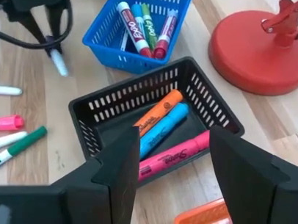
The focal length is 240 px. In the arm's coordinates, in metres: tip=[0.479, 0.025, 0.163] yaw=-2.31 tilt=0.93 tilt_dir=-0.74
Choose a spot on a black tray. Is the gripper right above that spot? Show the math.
Black tray: at (91, 125)
Where the gripper would land: (159, 197)
Offset right in the picture ≈ -0.083 m
Offset up in the picture ≈ 0.079 m
Picture right, in the arm's axes = (cos(yaw), sin(yaw)) = (cos(-2.31), sin(-2.31)) = (-0.674, -0.739)
Picture up, in the arm's axes = (-sin(yaw), cos(yaw)) = (0.739, -0.674)
Move = offset right · picture right + offset up · picture up = -0.083 · (-0.674, -0.739) + 0.079 · (0.739, -0.674) = (0.114, 0.008) m
Goal = tip + move = (0.479, 0.025) + (0.114, 0.008) = (0.593, 0.033) m
Length of the move = √(0.114² + 0.008²) = 0.114 m
Lined up (within 0.02 m)? 0.114 ≥ 0.02, so no
